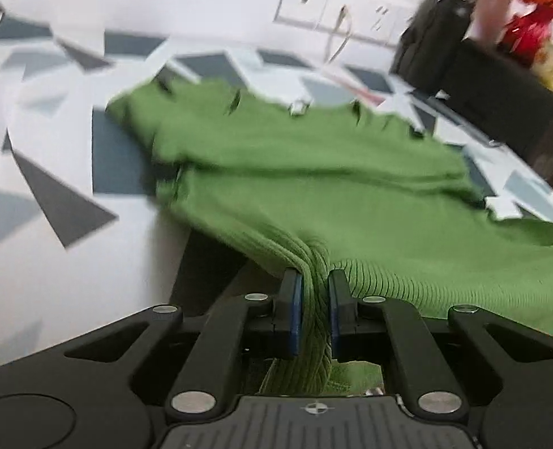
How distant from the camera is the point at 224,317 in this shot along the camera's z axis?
0.311ft

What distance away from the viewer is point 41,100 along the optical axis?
1.310 feet

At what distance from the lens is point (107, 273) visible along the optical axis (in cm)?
27.5

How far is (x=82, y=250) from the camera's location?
0.282 meters

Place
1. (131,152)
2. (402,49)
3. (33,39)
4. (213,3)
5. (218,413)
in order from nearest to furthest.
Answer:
(218,413)
(131,152)
(33,39)
(213,3)
(402,49)

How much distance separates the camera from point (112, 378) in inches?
2.70

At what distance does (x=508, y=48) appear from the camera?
785 millimetres

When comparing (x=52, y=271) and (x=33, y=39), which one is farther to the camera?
(x=33, y=39)

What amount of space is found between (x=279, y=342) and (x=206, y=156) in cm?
24.3

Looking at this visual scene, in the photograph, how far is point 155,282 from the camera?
0.285 meters

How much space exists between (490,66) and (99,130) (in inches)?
29.77

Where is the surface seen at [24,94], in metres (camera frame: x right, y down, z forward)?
(-0.289, -0.137, 0.399)

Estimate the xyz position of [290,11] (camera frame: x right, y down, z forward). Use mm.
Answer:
(20, -383, 693)

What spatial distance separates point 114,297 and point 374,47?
2.466ft

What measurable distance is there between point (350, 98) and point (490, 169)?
262 mm

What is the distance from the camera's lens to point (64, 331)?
229 mm

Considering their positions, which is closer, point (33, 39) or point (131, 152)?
point (131, 152)
